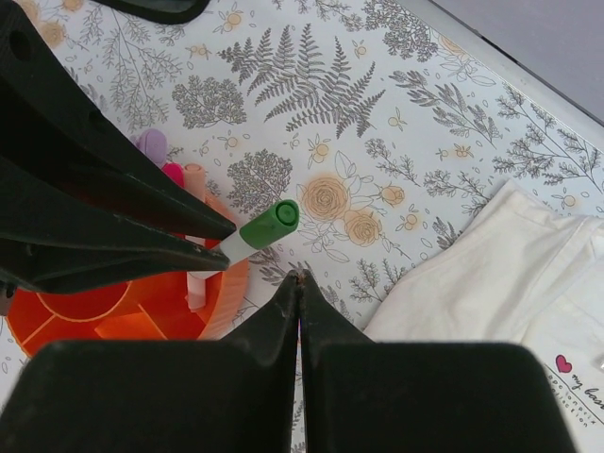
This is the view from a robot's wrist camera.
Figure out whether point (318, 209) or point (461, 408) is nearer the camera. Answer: I'd say point (461, 408).
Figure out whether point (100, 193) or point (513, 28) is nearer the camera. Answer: I'd say point (100, 193).
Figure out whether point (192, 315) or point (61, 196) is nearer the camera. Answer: I'd say point (61, 196).
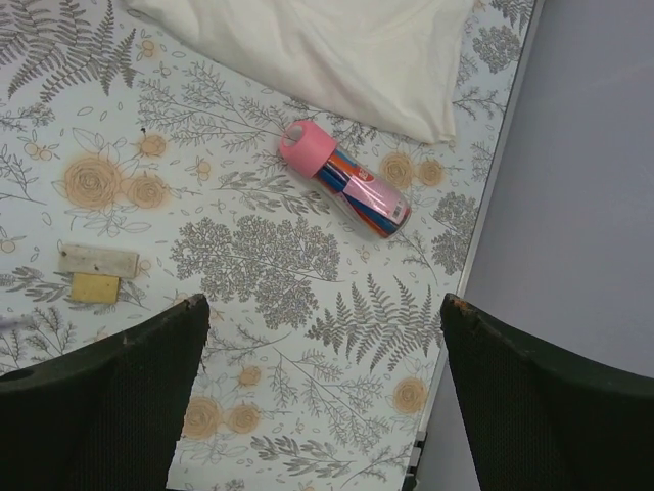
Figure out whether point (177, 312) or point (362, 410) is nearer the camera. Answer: I'd say point (177, 312).
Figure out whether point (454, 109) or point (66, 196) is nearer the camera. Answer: I'd say point (66, 196).
